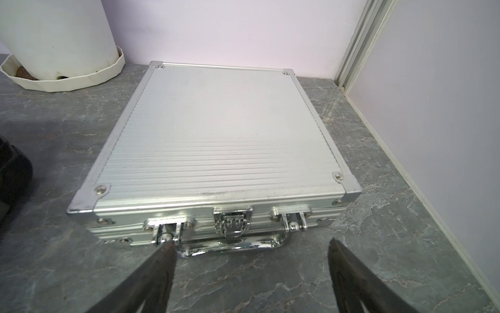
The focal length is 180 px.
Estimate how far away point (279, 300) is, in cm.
14.1
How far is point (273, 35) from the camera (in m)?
0.388
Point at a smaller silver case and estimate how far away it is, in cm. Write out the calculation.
Location: (216, 140)
Opposite edges: (98, 154), (350, 170)
Apparent size = √((350 − 98)² + (170 − 154)²) = 253 px
Actual size ≈ 20.8 cm
Distance from the camera = focal length × actual size ÷ apparent size = 180 × 20.8 ÷ 253 = 14.8 cm
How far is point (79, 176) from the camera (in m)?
0.198
